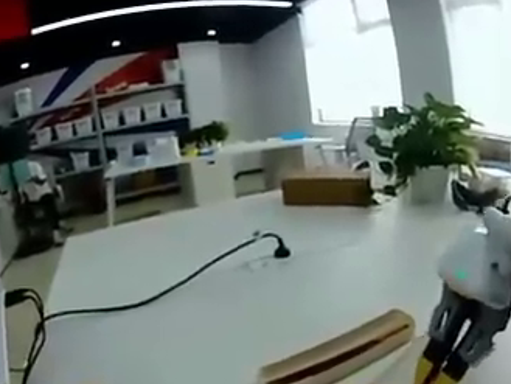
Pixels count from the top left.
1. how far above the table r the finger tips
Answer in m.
0.219m
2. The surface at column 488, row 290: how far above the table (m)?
0.178m
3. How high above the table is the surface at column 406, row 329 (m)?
0.019m
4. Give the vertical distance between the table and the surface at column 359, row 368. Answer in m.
0.000m
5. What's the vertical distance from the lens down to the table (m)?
0.311m
